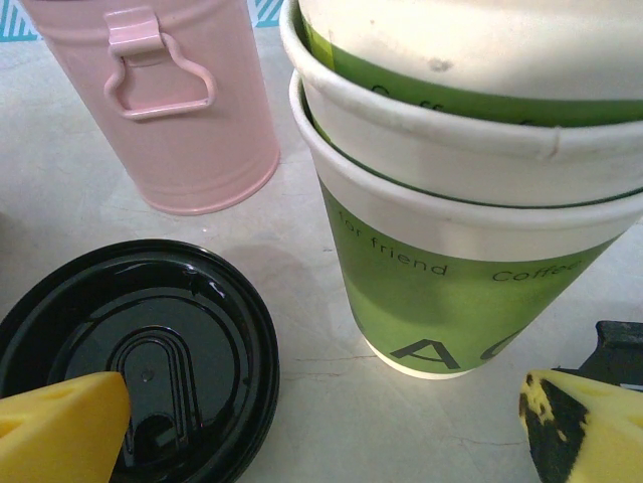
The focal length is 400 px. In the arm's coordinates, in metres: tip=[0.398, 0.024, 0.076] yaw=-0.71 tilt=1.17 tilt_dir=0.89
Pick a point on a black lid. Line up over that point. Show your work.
Black lid: pixel (159, 312)
Going straight down, the gripper lands at: (336, 456)
Error right in the image: about -0.064 m
Error up in the image: about 0.044 m
Image right, in the arm's axes = (cos(yaw), sin(yaw)) = (cos(-0.71), sin(-0.71)) = (0.758, -0.652)
Image up, in the arm's axes = (-sin(yaw), cos(yaw)) = (0.652, 0.758)
Move = error right * image right + error up * image up = -0.064 * (0.758, -0.652) + 0.044 * (0.652, 0.758) = (-0.020, 0.075) m
Target = tip + move = (0.398, 0.024) + (-0.020, 0.075) = (0.378, 0.099) m
Distance to move = sqrt((-0.020)^2 + 0.075^2) = 0.078 m
Lined up before the move (within 0.02 m)? 0.078 >= 0.02, so no
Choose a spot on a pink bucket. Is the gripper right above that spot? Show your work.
Pink bucket: pixel (164, 72)
Going straight down, the gripper lands at: (336, 456)
Error right in the image: about -0.061 m
Error up in the image: about 0.120 m
Image right, in the arm's axes = (cos(yaw), sin(yaw)) = (cos(-0.71), sin(-0.71)) = (0.758, -0.652)
Image up, in the arm's axes = (-sin(yaw), cos(yaw)) = (0.652, 0.758)
Move = error right * image right + error up * image up = -0.061 * (0.758, -0.652) + 0.120 * (0.652, 0.758) = (0.032, 0.131) m
Target = tip + move = (0.398, 0.024) + (0.032, 0.131) = (0.430, 0.155) m
Distance to move = sqrt(0.032^2 + 0.131^2) = 0.135 m
Lined up (within 0.02 m)? 0.135 >= 0.02, so no
